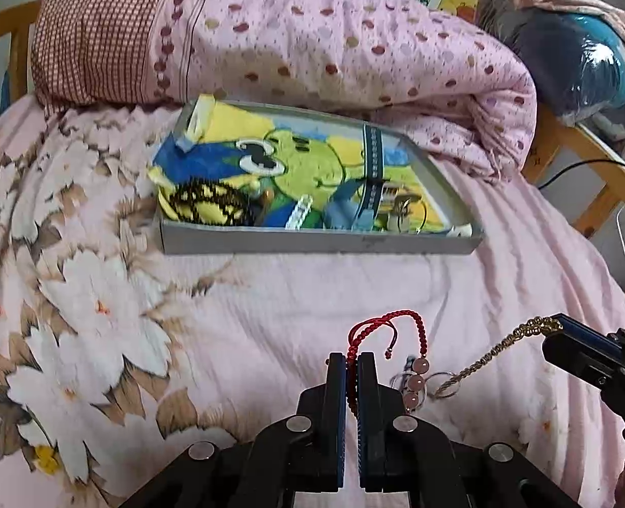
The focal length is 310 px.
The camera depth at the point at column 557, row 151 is 50 centimetres.
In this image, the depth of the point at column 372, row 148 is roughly 26 centimetres.
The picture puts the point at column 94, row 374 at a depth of 15 centimetres.
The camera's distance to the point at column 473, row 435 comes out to 18 centimetres.
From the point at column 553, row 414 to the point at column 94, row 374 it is 38 centimetres.
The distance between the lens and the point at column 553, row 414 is 20 centimetres.
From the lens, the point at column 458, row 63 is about 37 centimetres away.
